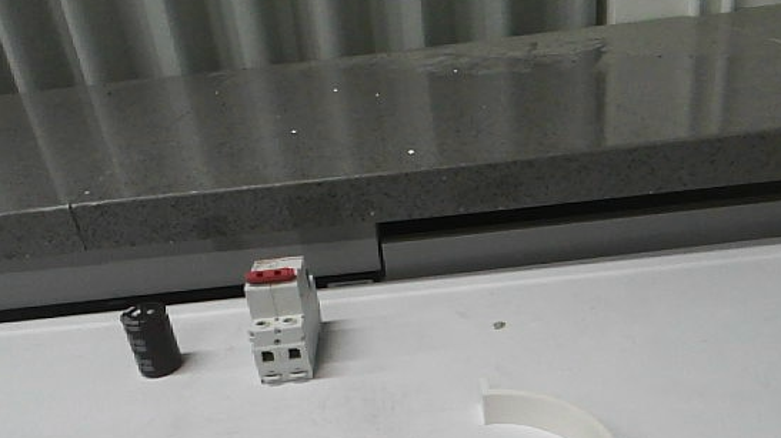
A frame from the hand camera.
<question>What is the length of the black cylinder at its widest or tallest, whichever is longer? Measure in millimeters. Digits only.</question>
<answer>53</answer>
